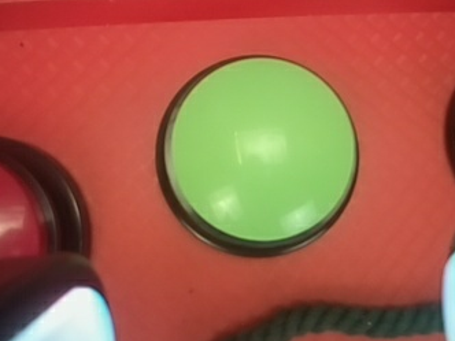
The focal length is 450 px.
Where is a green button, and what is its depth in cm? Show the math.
Pixel: (256, 136)
Edge pixels: (228, 63), (290, 249)
Apparent size = sqrt((290 - 228)^2 + (249 - 63)^2) = 196 px
True size: about 7.6 cm
Distance = focal length * true size / apparent size = 450 * 7.6 / 196 = 17.4 cm
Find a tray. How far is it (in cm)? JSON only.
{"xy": [70, 66], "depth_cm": 20.1}
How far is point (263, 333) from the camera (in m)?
0.184
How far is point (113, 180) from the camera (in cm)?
19.5
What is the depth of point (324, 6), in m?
0.216
